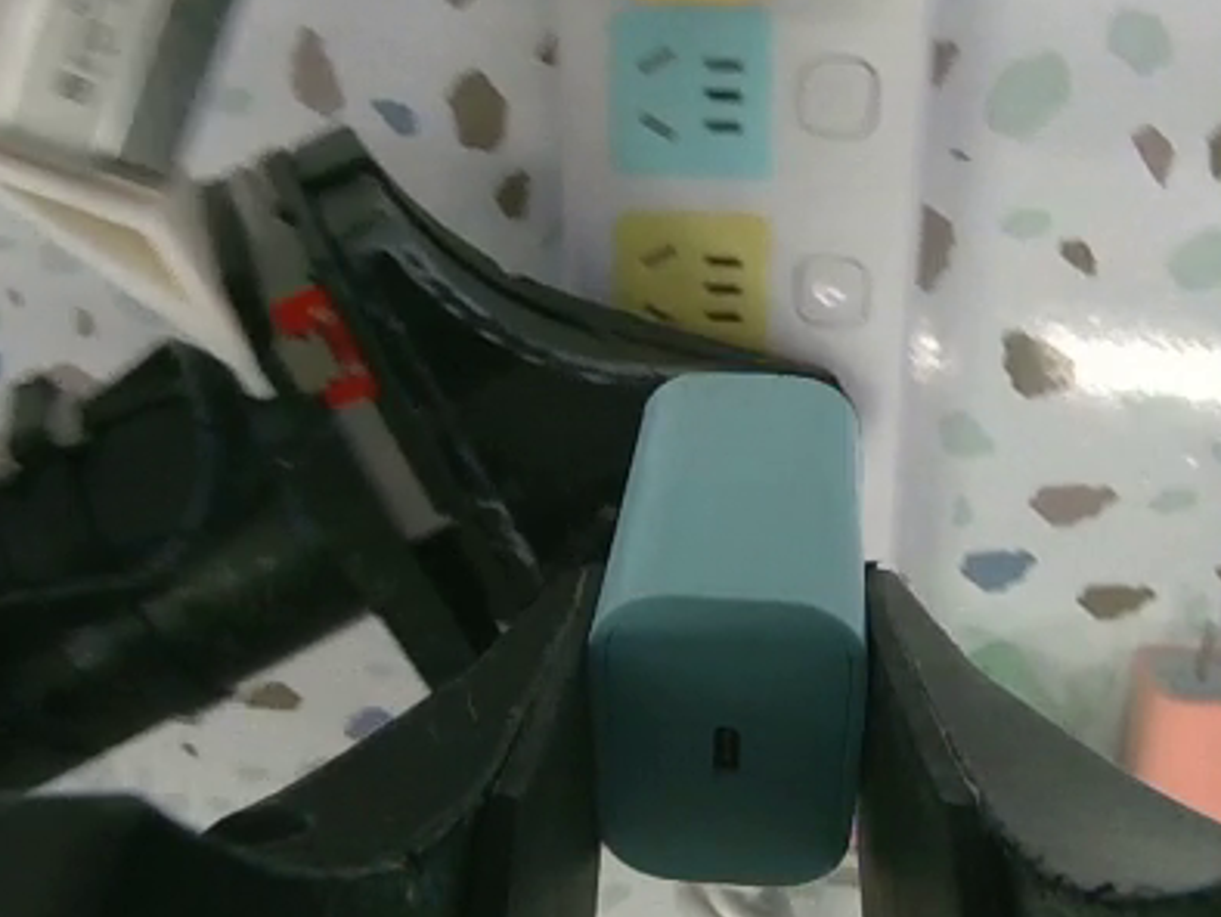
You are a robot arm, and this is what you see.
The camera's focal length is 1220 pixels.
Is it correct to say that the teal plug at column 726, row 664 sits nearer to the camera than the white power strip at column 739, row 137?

yes

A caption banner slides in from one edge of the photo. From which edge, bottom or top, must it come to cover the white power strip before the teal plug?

top

